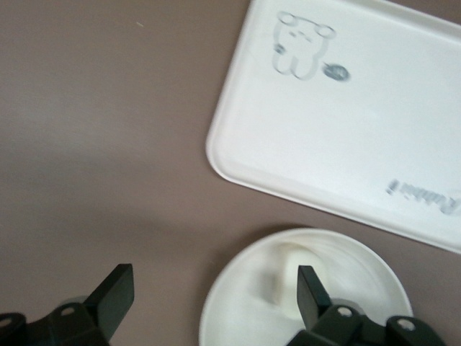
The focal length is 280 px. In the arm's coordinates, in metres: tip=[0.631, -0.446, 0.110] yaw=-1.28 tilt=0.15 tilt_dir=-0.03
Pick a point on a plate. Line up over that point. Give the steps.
Plate: at (238, 310)
Spot straight below the gripper: (217, 245)
Offset right in the picture ≈ 0.018 m
Offset up in the picture ≈ -0.064 m
Picture right, in the arm's axes = (cos(yaw), sin(yaw)) = (cos(-1.28), sin(-1.28)) = (0.287, -0.958)
Picture up, in the arm's axes = (-sin(yaw), cos(yaw)) = (0.958, 0.287)
Move = offset right × picture right + offset up × picture up = 0.018 × (0.287, -0.958) + (-0.064) × (0.958, 0.287) = (-0.056, -0.036) m
New position = tip + move = (0.631, -0.446) + (-0.056, -0.036) = (0.575, -0.482) m
Length of the move = √((-0.056)² + (-0.036)²) = 0.067 m
Lined up to begin with (within 0.02 m)? 0.067 ≥ 0.02, so no
